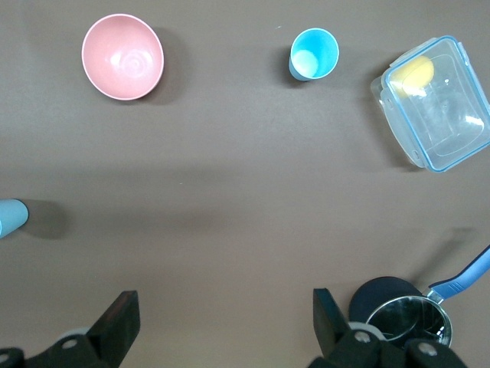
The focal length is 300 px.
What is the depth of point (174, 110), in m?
0.550
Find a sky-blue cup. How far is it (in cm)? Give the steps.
Location: (314, 57)
Opposite edges: (314, 28), (314, 79)
Size in the image = 79 - 28 = 51 px
Real size ≈ 8.7 cm
Depth = focal length × real size / size in the image = 300 × 8.7 / 51 = 51.2 cm
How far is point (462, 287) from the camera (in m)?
0.527
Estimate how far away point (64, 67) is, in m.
0.533
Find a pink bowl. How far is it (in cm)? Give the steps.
Location: (121, 49)
Opposite edges: (94, 85), (151, 28)
Size in the image = √((151 - 94)² + (85 - 28)²) = 81 px
Real size ≈ 13.6 cm
Depth = focal length × real size / size in the image = 300 × 13.6 / 81 = 50.4 cm
